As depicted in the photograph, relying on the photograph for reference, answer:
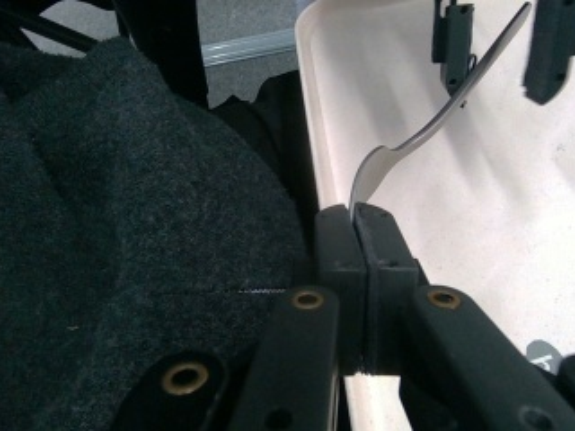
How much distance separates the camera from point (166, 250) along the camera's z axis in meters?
0.192

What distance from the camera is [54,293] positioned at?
0.616ft

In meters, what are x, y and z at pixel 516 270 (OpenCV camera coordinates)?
(0.108, 0.026, 0.176)

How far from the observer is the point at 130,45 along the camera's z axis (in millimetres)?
253

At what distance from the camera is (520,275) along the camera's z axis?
0.574 ft

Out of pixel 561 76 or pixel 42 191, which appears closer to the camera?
pixel 561 76

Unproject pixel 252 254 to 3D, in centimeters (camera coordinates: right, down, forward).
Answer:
(-1.8, 2.0, 20.4)

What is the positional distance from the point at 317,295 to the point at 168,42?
0.418 m

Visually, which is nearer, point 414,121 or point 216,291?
point 216,291

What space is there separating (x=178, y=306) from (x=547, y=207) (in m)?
0.185

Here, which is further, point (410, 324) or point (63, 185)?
point (63, 185)

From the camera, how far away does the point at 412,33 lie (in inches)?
10.20

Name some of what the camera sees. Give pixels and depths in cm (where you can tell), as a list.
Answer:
- dark sleeve (70, 225): 20.2 cm
- metal spoon (439, 121)

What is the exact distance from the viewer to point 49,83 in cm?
23.1

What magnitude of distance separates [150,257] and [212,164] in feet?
0.240

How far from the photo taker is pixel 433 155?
0.213m

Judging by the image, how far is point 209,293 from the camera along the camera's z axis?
18.6cm

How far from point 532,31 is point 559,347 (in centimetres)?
13.3
